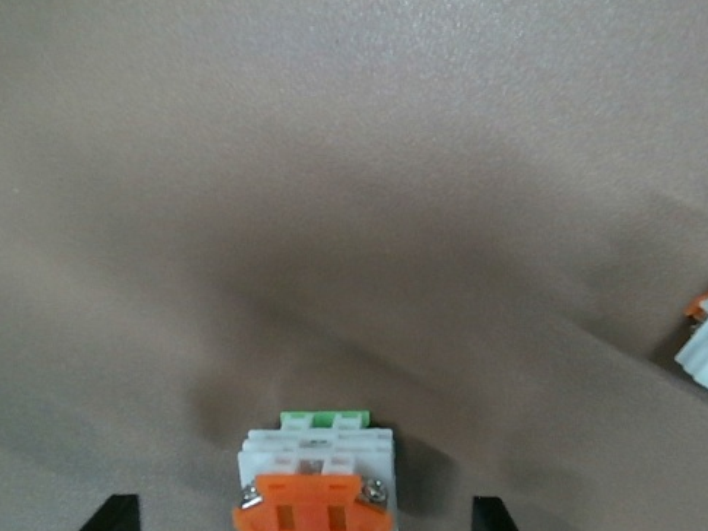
How far is the white-grey switch seen at (x=316, y=517) from me, looking through this camera? Use m.
Approx. 0.124m.
From the camera's viewpoint, is the surface at (x=8, y=263) closer in than the surface at (x=478, y=56)? Answer yes or no.
No.
Judging from the image, how far is the white-grey switch seen at (x=316, y=517) from the surface at (x=275, y=444)? Use m.
Approx. 0.021m.
Range to the surface at (x=460, y=442)? Use m.
Approx. 0.146m.
From the viewpoint of this shot, is the surface at (x=314, y=88) under 0.2m away? Answer yes or no.
Yes.
depth from camera for the surface at (x=346, y=374)
Use m.
Approx. 0.144m.
depth of the surface at (x=53, y=167)
Use m.
Approx. 0.135m.
How far from the camera would you say the surface at (x=275, y=444) is? Use m.
Approx. 0.136m.
